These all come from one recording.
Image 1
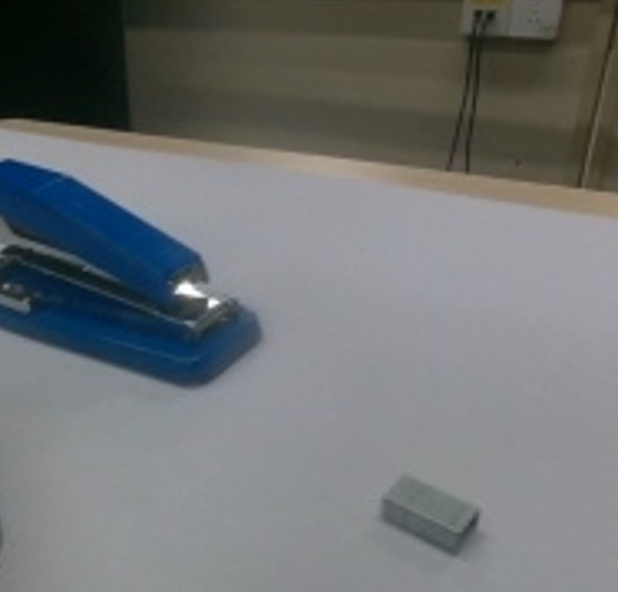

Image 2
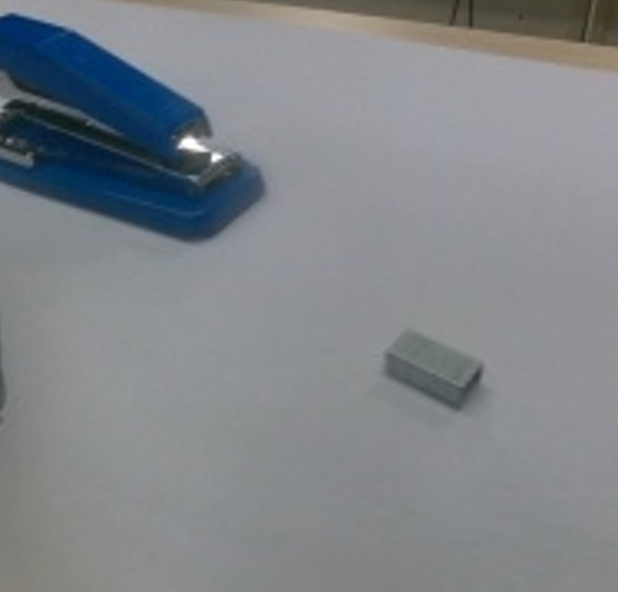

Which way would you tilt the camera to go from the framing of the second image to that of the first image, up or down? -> Up
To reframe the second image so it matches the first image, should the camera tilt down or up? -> Up
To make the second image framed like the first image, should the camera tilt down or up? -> Up
